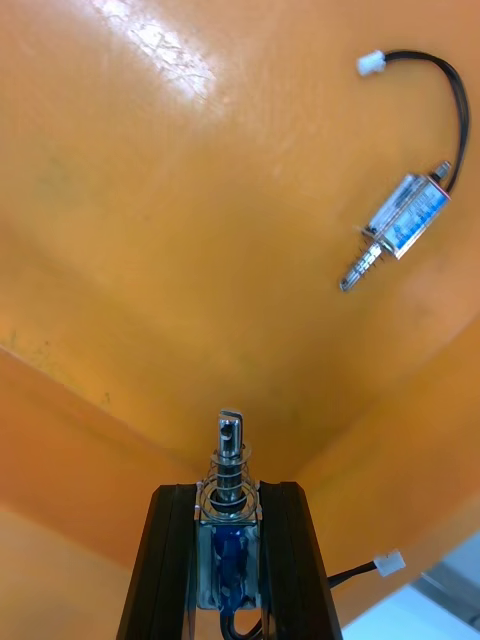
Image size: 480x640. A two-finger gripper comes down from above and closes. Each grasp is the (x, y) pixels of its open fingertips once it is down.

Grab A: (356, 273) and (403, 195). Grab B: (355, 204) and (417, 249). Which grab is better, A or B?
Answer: B

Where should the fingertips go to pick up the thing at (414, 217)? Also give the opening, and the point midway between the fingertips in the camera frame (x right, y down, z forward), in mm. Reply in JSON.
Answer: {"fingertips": [[347, 209], [409, 260]], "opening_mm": 36, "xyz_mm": [62, -31, 164]}

